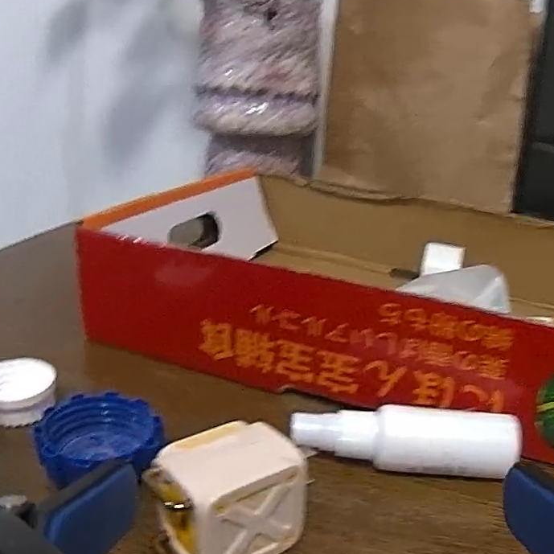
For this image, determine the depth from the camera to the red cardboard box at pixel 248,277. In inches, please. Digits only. 11.2
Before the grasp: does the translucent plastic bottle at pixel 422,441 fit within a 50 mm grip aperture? yep
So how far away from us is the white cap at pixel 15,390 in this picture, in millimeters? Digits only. 256
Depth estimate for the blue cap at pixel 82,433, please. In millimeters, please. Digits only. 238
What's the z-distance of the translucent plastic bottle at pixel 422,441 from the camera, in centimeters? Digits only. 24.5
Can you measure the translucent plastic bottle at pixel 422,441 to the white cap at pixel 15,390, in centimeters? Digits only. 18.8
